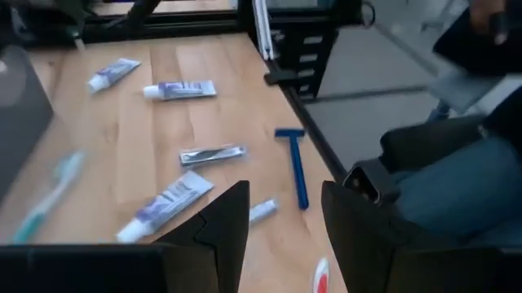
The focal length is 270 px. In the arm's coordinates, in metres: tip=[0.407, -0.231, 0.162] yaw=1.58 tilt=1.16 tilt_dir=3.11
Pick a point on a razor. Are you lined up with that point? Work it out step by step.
Razor: pixel (295, 166)
Spot straight below the gripper: below the picture
Gap right in the picture ≈ 0.039 m
Gap up in the picture ≈ 0.146 m
Picture right, in the arm's axes = (cos(yaw), sin(yaw)) = (cos(1.58), sin(1.58)) = (-0.009, 1.000)
Picture up, in the arm's axes = (-sin(yaw), cos(yaw)) = (-1.000, -0.009)
Move = gap right × picture right + gap up × picture up = 0.039 × (-0.009, 1.000) + 0.146 × (-1.000, -0.009) = (-0.146, 0.038) m
Goal = tip + move = (0.407, -0.231) + (-0.146, 0.038) = (0.261, -0.193) m
Distance to move = √((-0.146)² + 0.038²) = 0.151 m
Lined up (within 0.02 m)? 0.151 ≥ 0.02, so no
